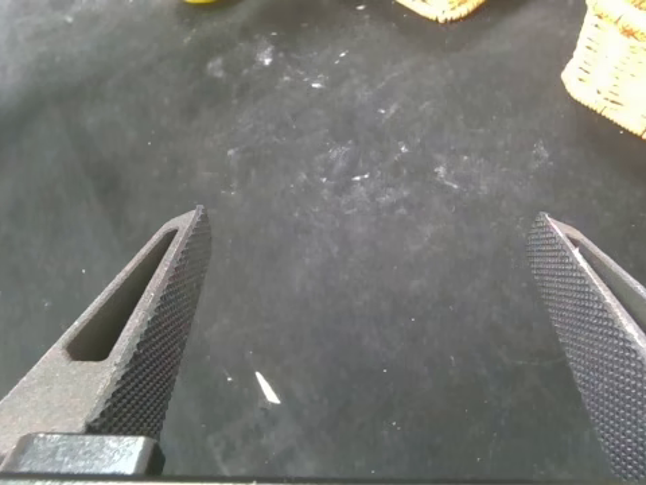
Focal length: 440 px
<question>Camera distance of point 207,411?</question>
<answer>~25.7 centimeters</answer>
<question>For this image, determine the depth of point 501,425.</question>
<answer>~21.2 centimeters</answer>
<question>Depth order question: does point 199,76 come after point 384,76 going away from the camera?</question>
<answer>yes</answer>
